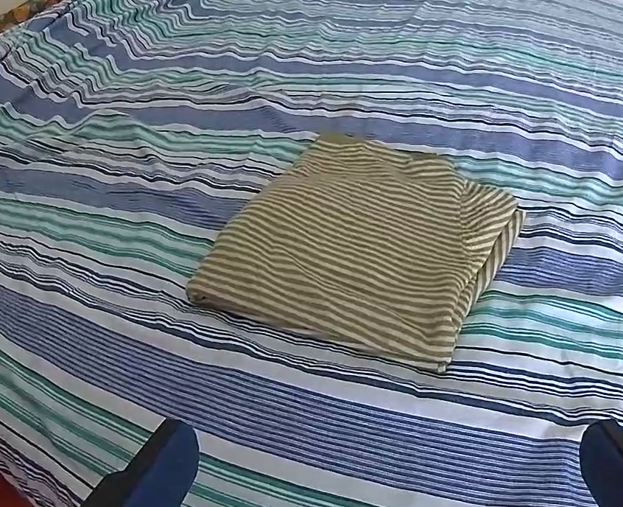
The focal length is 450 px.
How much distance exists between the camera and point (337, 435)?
28.0 centimetres

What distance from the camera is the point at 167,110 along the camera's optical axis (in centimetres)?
67.4

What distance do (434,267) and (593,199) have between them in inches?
9.07

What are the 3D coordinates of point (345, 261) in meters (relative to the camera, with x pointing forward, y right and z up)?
(0.373, 0.028, -0.007)

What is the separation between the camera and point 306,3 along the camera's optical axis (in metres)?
1.082

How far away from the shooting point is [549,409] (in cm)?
26.9

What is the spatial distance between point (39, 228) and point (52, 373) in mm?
242

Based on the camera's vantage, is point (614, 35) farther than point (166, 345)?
Yes

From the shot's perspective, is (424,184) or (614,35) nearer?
(424,184)

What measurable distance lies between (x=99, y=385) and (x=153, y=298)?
95 mm

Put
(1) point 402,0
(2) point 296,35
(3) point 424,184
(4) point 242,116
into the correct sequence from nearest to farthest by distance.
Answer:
(3) point 424,184 < (4) point 242,116 < (2) point 296,35 < (1) point 402,0

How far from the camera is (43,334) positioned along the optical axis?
0.374m

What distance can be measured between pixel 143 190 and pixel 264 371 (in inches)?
12.34

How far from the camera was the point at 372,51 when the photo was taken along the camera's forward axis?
0.771m

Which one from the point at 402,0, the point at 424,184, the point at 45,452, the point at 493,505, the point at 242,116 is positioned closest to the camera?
the point at 493,505

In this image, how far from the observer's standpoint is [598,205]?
0.416m

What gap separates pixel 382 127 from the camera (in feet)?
1.848

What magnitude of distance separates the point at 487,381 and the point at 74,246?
0.446 m

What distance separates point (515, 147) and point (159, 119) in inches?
20.21

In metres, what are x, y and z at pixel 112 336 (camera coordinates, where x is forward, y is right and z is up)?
(0.364, -0.176, -0.068)

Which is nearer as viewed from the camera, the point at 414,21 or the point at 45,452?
the point at 45,452

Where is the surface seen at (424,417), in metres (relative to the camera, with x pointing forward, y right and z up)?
(0.280, 0.073, -0.109)

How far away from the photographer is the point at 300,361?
324 millimetres
